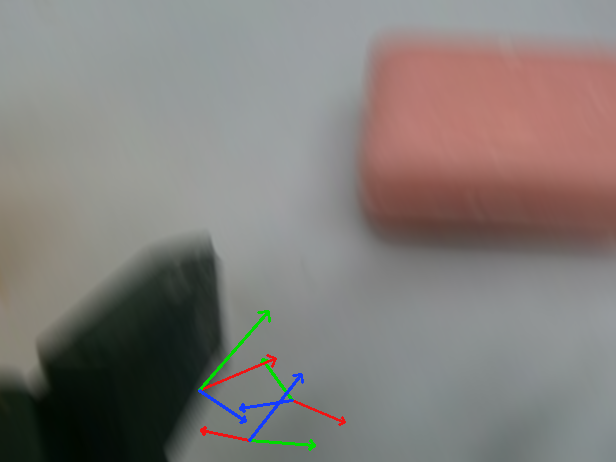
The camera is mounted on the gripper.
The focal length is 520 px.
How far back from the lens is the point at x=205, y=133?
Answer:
16.9 cm
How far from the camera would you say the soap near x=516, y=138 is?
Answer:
12.2 cm
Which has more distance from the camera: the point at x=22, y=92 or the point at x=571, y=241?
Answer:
the point at x=22, y=92
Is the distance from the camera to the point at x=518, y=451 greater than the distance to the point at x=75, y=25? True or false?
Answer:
false
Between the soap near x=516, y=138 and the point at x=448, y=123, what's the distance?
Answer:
1.7 cm
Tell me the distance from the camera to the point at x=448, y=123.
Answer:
12.6 cm
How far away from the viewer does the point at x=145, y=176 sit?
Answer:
16.1 cm
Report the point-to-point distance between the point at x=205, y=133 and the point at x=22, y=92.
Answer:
6.5 cm
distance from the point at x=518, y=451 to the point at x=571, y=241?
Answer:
6.0 cm
